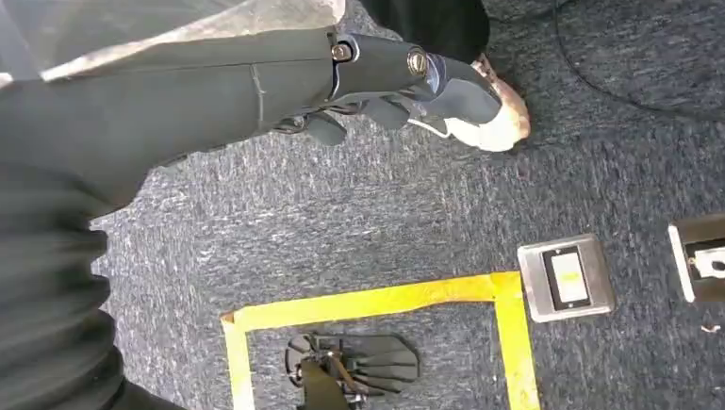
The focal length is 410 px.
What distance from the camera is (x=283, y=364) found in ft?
2.331

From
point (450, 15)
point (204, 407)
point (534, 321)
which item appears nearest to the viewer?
point (450, 15)

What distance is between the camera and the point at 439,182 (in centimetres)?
64.0

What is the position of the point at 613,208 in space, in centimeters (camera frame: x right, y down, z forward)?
(36.0, 0.5, 55.8)

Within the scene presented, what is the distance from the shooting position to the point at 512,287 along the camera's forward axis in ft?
1.956

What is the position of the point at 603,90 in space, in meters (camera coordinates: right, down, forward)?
(0.352, -0.167, 0.570)

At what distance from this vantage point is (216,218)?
766 mm

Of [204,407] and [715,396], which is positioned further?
[204,407]

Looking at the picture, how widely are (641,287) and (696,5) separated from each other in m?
0.404

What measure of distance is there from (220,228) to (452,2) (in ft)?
1.811

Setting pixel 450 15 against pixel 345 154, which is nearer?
pixel 450 15

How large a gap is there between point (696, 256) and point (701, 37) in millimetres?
306

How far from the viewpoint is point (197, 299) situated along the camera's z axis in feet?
2.531

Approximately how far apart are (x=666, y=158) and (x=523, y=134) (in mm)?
203

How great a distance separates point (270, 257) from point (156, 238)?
0.252 metres

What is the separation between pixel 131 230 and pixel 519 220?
0.731 metres

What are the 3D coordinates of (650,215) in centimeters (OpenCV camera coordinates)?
(40.6, 1.4, 54.2)

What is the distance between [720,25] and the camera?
1.740ft

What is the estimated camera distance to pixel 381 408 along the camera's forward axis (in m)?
0.649

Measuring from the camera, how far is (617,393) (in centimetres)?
54.4

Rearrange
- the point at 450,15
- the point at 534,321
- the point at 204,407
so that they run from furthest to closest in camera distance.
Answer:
the point at 204,407 → the point at 534,321 → the point at 450,15

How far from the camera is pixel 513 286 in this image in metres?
0.596

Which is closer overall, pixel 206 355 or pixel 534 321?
pixel 534 321
